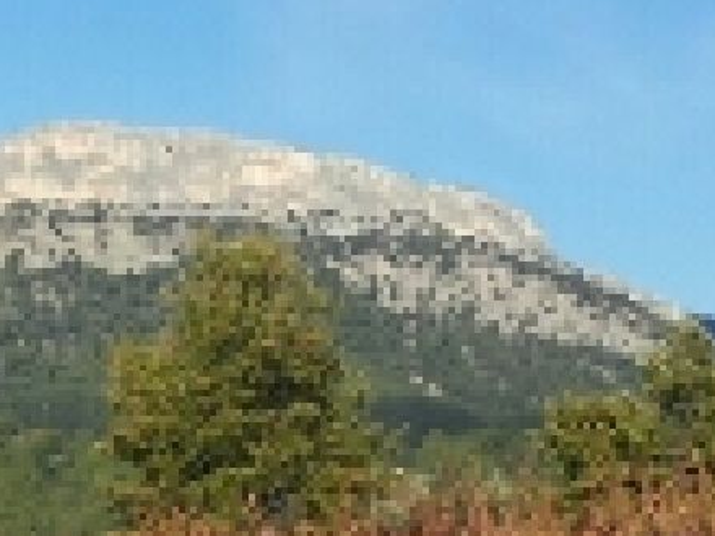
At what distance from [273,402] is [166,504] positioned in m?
2.91

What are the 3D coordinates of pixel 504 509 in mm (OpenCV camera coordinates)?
(2011, 3347, 30766)

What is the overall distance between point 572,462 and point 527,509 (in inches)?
462

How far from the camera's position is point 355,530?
28.5 metres

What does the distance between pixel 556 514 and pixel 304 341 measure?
323 inches

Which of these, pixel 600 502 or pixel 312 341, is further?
pixel 312 341

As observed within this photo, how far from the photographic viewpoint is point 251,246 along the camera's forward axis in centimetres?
4280

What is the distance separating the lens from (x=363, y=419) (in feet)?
145

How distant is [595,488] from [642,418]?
170 inches

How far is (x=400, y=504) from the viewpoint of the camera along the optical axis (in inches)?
1551

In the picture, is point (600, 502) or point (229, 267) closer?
point (600, 502)

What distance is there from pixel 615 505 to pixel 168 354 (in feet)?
62.6

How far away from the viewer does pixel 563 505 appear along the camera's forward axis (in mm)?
39483

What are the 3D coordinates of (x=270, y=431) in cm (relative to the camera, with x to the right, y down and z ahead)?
(-164, 306, 4106)

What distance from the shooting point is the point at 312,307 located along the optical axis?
43332 mm

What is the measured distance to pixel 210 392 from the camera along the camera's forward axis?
135 ft

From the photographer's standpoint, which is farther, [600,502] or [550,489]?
[550,489]

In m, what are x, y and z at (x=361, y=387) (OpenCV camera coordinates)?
(0.06, 2.37, 43.74)

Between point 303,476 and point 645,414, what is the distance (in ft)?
31.9

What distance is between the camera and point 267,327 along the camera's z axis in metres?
41.2

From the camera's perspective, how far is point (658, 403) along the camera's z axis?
51.8 metres
